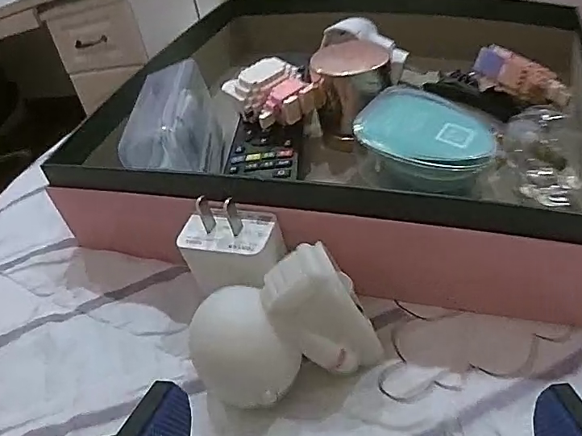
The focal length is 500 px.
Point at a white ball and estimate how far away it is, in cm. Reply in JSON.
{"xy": [244, 344], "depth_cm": 16.6}
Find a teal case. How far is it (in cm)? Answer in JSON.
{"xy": [426, 134], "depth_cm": 23.4}
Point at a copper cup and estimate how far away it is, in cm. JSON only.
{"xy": [349, 74], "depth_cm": 24.9}
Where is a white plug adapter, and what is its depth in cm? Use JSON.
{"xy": [228, 255], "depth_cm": 18.5}
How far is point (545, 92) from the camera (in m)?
0.273
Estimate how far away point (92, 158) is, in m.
0.256
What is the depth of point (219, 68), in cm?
37.0
